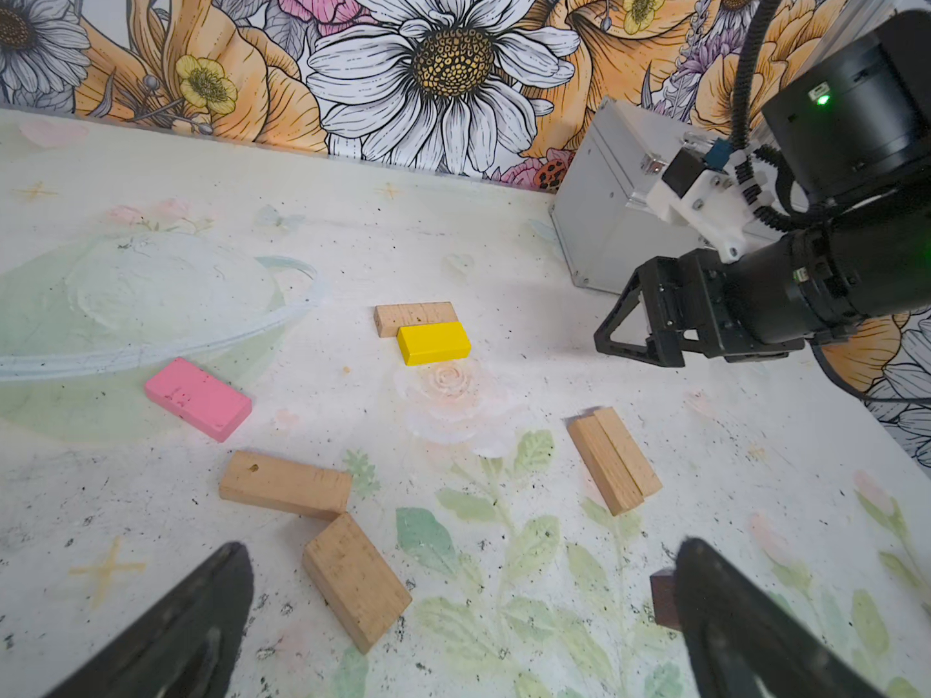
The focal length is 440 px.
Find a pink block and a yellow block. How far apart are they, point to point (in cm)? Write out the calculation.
Pink block: at (182, 389), depth ≈ 29.0 cm
Yellow block: at (427, 341), depth ≈ 38.5 cm
Offset across the image ≈ 15.7 cm
Depth offset = 38.5 − 29.0 = 9.5 cm
Distance = √(offset across the image² + depth offset²) = √(15.7² + 9.5²) = 18.4 cm
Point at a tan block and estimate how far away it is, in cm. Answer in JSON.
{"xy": [367, 597], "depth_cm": 23.3}
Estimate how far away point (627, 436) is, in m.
0.39
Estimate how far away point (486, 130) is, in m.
0.62
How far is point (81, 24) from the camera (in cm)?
43.4
